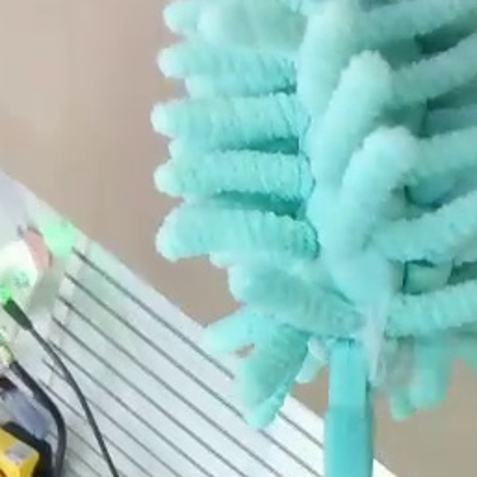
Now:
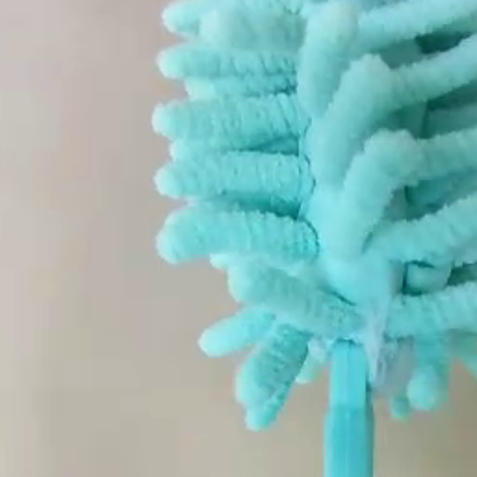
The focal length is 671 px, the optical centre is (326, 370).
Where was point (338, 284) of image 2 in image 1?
moved
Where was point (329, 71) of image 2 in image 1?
moved
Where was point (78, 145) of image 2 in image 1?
out of view
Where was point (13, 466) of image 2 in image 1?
[74, 118]
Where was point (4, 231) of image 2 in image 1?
out of view
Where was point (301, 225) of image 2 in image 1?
moved
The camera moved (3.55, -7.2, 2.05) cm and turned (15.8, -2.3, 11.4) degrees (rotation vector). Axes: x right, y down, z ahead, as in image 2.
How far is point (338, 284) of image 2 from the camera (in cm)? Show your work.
Match in image 1: it moved, so can't triangulate
Depth ≈ 10.6 cm
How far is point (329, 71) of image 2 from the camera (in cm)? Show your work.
Match in image 1: it moved, so can't triangulate
Depth ≈ 9.7 cm
